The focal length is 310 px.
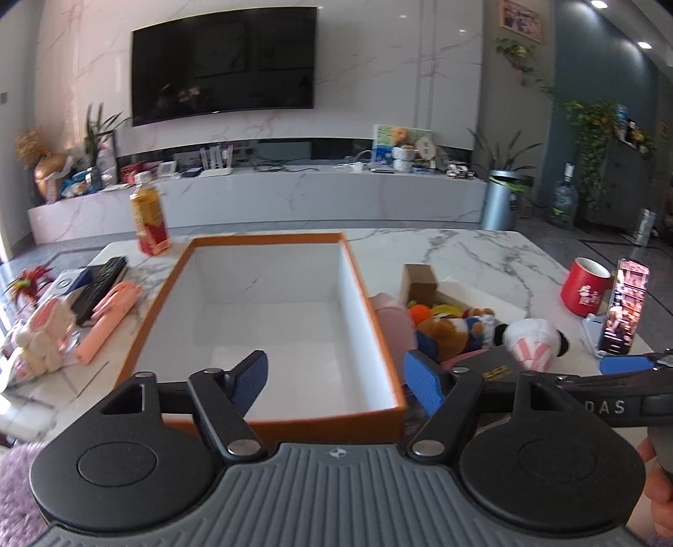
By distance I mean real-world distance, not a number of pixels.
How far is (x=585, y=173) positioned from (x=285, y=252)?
2915 mm

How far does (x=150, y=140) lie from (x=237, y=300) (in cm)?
189.9

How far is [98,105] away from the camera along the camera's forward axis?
4.714 ft

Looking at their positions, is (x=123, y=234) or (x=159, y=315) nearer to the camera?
(x=159, y=315)

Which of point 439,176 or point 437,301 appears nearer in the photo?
point 437,301

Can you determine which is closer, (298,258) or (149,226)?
(298,258)

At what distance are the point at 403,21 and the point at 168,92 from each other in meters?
1.55

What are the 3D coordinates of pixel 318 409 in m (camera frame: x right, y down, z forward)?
(-0.018, 0.135, 0.311)

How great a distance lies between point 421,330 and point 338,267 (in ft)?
0.51

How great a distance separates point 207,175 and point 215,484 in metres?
1.91

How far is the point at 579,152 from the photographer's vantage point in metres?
2.00

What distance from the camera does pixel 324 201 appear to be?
6.041 feet

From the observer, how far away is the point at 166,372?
274 mm

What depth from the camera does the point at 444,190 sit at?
1903 mm

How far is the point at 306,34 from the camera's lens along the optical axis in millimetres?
1414

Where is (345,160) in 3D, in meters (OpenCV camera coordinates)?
(0.060, -0.801, 2.003)

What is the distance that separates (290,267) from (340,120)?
5.603 ft

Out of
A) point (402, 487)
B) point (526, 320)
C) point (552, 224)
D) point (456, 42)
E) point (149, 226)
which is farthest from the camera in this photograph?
point (552, 224)

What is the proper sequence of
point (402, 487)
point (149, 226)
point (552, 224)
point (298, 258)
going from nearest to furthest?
point (402, 487), point (298, 258), point (149, 226), point (552, 224)

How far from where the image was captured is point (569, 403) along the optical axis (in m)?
0.07

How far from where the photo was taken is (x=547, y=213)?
2.30 metres

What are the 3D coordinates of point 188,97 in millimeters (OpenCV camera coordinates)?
(-897, -1106, 1519)

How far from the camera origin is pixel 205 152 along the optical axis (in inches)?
69.46
